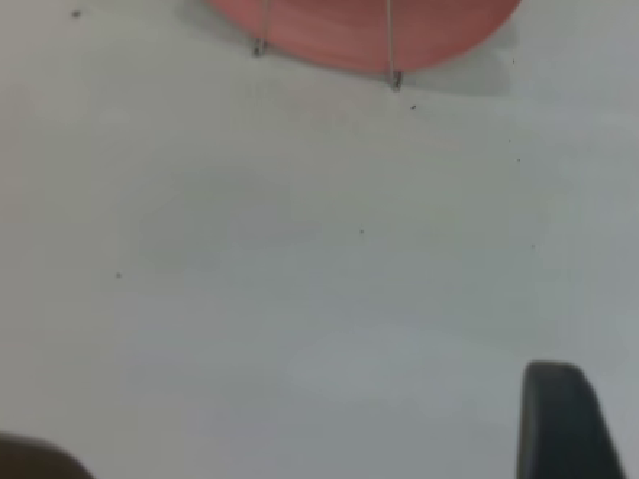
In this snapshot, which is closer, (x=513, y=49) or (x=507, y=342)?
(x=507, y=342)

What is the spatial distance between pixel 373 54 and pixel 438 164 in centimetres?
7.7

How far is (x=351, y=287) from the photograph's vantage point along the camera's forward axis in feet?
1.482

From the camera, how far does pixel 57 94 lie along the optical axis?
50.2 centimetres

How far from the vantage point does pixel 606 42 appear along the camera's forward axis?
1.717 feet

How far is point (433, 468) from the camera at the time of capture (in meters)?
0.412

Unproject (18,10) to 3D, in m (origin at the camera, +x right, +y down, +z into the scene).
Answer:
(-0.177, -0.135, 0.528)

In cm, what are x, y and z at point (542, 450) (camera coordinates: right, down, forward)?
(2.5, 2.4, 9.9)

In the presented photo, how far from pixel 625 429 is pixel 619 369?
2.9 centimetres

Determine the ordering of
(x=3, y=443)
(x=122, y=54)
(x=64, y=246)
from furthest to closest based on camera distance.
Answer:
(x=122, y=54) → (x=64, y=246) → (x=3, y=443)

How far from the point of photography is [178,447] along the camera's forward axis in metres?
0.416

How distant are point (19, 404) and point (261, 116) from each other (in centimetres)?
19.5

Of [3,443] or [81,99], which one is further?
[81,99]

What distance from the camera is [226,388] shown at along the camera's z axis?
0.428 metres

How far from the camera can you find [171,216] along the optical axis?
469mm

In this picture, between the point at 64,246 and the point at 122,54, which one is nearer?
the point at 64,246

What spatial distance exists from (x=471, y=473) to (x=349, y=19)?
0.849 feet

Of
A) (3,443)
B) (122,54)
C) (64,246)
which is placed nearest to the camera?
(3,443)

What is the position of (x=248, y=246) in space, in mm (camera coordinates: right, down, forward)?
(-37, 4, 461)

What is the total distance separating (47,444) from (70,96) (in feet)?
0.640

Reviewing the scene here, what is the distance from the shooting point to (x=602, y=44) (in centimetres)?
52.3

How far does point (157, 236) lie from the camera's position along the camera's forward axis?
46.3 centimetres

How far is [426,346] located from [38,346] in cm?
18.8
